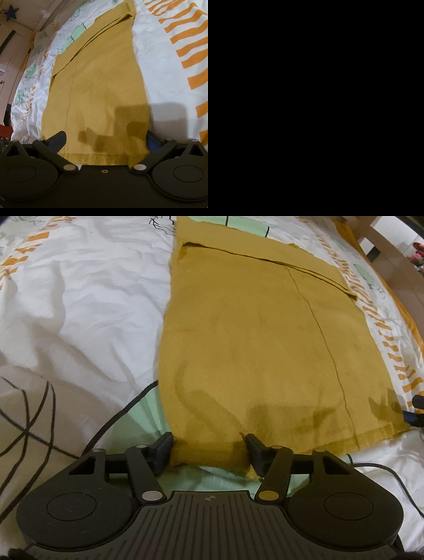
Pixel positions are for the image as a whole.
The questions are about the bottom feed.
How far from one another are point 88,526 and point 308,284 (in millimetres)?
394

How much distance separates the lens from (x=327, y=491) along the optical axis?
5.4 cm

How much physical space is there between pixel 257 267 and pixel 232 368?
206 mm

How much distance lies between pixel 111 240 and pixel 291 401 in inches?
13.53

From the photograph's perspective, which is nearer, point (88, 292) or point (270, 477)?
point (270, 477)

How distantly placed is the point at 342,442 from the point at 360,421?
0.161ft

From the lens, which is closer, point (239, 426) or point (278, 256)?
point (239, 426)

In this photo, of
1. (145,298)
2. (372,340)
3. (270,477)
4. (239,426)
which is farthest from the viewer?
(372,340)

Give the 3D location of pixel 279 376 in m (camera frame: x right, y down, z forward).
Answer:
(0.067, -0.017, 0.181)

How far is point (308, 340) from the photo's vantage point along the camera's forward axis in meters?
0.213

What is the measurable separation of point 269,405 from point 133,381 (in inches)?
4.61

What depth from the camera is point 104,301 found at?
0.172 metres

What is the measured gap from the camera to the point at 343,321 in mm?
261

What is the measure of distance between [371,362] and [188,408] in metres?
0.304

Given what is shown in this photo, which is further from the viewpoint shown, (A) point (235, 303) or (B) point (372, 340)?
(B) point (372, 340)

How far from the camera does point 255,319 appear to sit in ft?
0.668

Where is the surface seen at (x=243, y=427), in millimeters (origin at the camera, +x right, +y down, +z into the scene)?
(26, 28, 155)

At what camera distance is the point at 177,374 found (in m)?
0.159

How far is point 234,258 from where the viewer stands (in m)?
0.256

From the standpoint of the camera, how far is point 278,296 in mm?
236

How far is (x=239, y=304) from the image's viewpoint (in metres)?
0.208

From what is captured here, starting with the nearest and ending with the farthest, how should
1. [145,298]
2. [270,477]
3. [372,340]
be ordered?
[270,477] < [145,298] < [372,340]

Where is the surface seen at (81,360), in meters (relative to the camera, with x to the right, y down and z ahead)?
(-0.107, -0.028, 0.138)
